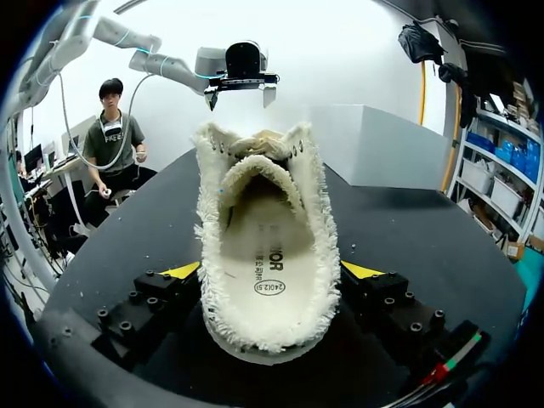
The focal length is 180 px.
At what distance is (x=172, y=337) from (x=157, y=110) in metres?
1.842

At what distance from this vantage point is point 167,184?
27.3 cm

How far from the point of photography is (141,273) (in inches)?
4.39

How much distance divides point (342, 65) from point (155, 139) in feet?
6.076

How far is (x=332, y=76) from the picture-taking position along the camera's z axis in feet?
3.797

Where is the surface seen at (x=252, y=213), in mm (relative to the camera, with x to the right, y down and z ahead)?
(-18, 10, 149)

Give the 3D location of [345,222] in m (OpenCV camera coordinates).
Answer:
(0.083, 0.023, 0.194)

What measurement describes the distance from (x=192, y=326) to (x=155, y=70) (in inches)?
28.49

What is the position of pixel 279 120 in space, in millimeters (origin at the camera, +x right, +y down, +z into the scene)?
(48, -681, 1381)

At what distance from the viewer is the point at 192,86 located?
0.427 meters

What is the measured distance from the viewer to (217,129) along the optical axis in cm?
12.3

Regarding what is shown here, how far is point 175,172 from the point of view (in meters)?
0.326

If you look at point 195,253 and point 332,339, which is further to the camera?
point 195,253

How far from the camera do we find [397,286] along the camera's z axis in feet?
0.200

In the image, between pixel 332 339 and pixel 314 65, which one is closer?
pixel 332 339

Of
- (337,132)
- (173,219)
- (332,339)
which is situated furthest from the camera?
(337,132)

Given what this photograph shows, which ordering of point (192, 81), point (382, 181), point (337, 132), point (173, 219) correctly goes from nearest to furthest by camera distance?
1. point (173, 219)
2. point (382, 181)
3. point (337, 132)
4. point (192, 81)

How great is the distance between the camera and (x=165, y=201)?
0.219 m

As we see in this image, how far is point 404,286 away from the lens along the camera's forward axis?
61 millimetres

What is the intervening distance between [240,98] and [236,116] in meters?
0.167

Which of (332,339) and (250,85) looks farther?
(250,85)

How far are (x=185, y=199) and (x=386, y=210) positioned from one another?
285 mm

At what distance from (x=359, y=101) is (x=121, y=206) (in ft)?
5.529
